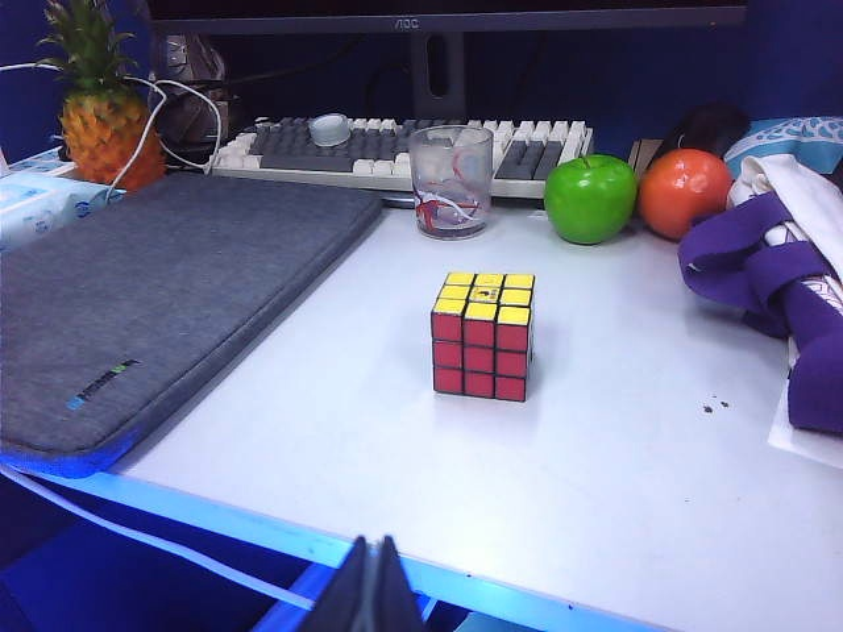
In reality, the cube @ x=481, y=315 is 6 centimeters wide.
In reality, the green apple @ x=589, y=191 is 8 centimeters wide.
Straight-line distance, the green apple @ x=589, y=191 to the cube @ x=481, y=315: 22 centimeters.
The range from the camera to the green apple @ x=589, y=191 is 50 centimeters.
